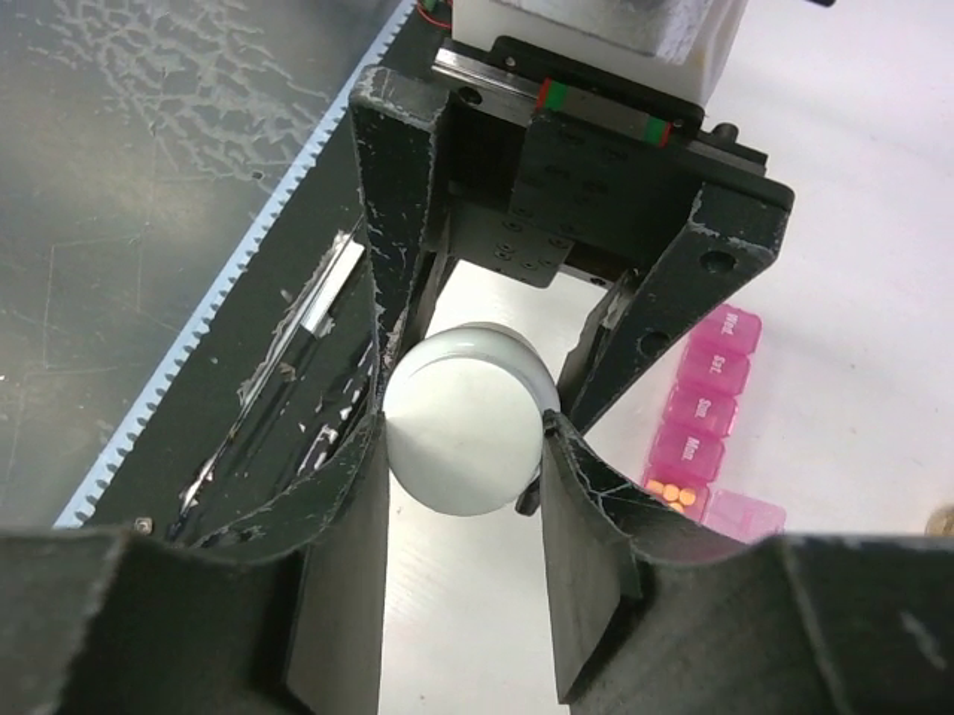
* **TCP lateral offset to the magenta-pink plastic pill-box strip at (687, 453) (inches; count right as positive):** 5
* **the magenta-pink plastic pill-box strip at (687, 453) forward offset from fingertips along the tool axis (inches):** 4
